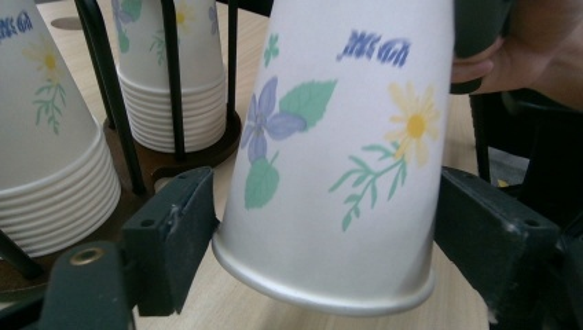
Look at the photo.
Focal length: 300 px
The distance from the surface at (151,237) to the stacks at (41,150) is 97 millimeters.
Along the camera's viewing axis, the stacks at (41,150) is 122 millimeters out.
Of the surface at (433,294) and the cup at (344,138), the one with the larger depth is the surface at (433,294).
Checking the surface at (80,164) against the surface at (224,139), the one with less depth is the surface at (80,164).
Going straight from the cup at (344,138) to the surface at (224,139) covers 189 millimeters.
The surface at (190,200) appears at a camera distance of 78 millimeters.
Between the surface at (158,116) and the surface at (151,237), the lens is nearest to the surface at (151,237).
In this image, the depth of the surface at (365,83) is roughly 61 millimeters.
